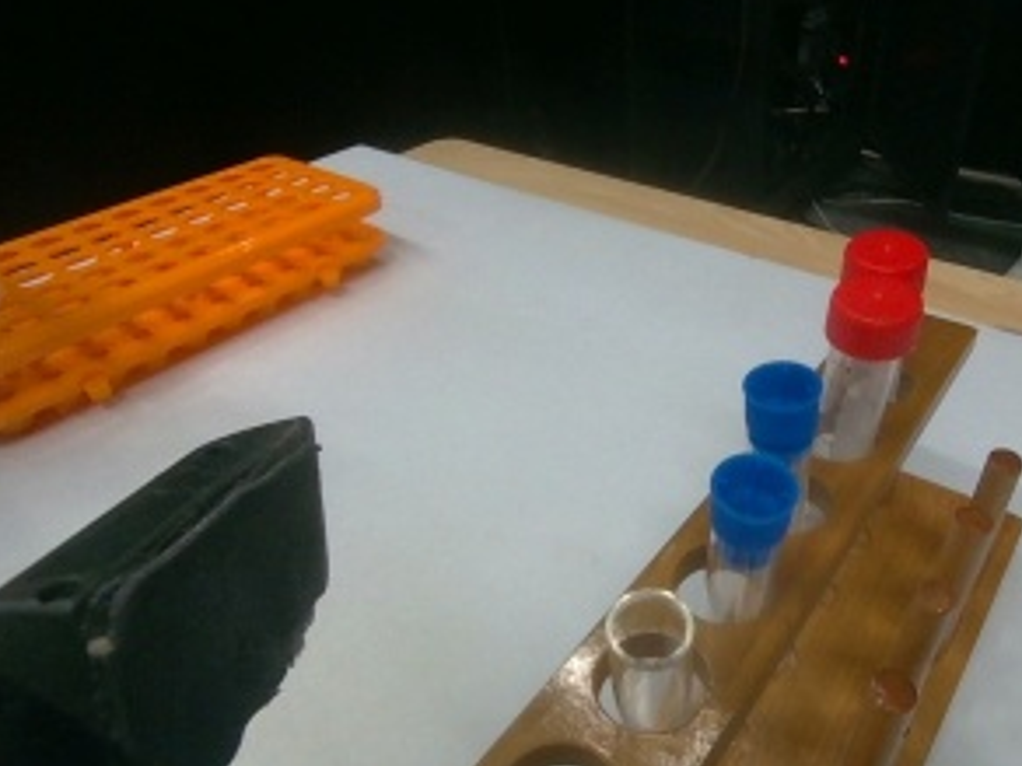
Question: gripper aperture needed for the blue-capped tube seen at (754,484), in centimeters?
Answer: 1.3

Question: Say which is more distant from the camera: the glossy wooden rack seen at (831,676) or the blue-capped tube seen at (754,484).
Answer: glossy wooden rack

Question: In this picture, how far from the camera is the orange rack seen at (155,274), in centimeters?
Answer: 38.9

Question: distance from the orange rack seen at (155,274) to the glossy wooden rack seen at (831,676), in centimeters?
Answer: 37.2

